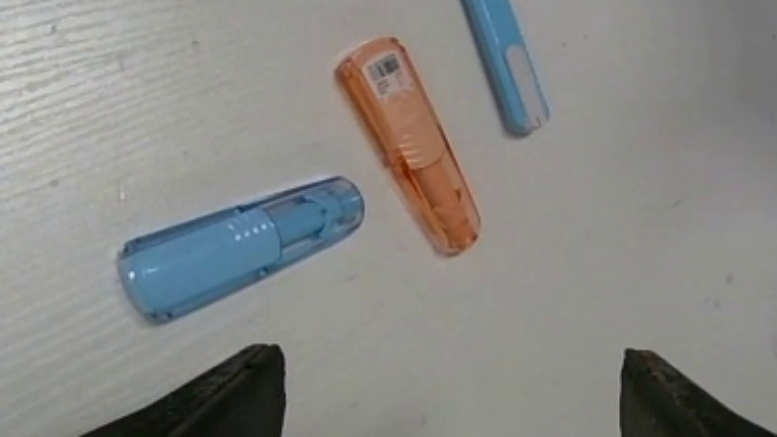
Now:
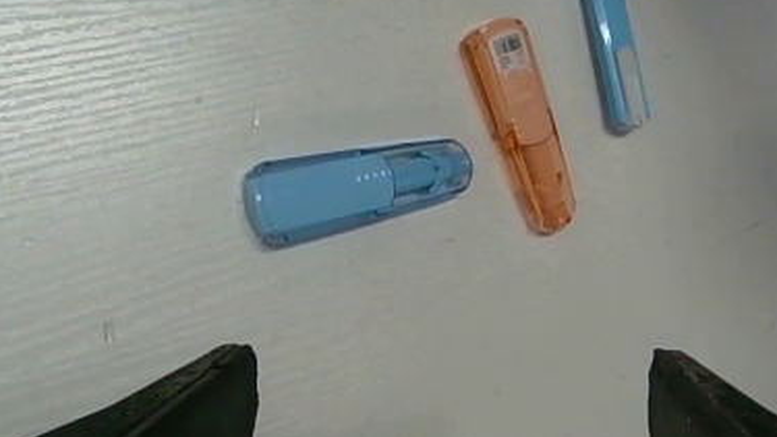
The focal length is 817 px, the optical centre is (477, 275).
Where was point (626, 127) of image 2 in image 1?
[525, 129]
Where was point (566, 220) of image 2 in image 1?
[473, 237]
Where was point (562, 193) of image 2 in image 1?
[464, 210]
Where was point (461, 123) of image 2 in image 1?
[346, 156]
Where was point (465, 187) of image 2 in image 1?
[359, 223]
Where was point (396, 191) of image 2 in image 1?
[283, 242]
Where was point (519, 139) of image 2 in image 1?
[409, 165]
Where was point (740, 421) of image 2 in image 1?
on the gripper
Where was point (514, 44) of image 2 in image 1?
[391, 66]
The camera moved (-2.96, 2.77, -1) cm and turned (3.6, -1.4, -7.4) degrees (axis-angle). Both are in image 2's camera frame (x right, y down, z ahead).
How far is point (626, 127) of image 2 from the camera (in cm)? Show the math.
Match in image 1: (525, 129)
Lens distortion: small
With the camera's turn undone = (525, 129) rotated by (-3.6, 1.4, 7.4) degrees = (559, 190)
Disparity in x = 559 - 626 = -67 px
Pixels from centre = 559 - 477 = 82 px
Depth = (focal length · move right - pixels from centre · move ahead) / disparity = (817 · (-2.96) - 82 · (-1)) / (-67) = (-2418.32 - (-82)) / (-67) = -2336.32 / (-67) = 34.9 cm
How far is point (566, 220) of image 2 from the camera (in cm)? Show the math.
Match in image 1: (473, 237)
Lens distortion: small
With the camera's turn undone = (473, 237) rotated by (-3.6, 1.4, 7.4) degrees = (495, 289)
Disparity in x = 495 - 566 = -71 px
Pixels from centre = 495 - 477 = 18 px
Depth = (focal length · move right - pixels from centre · move ahead) / disparity = (817 · (-2.96) - 18 · (-1)) / (-71) = (-2418.32 - (-18)) / (-71) = -2400.32 / (-71) = 33.8 cm
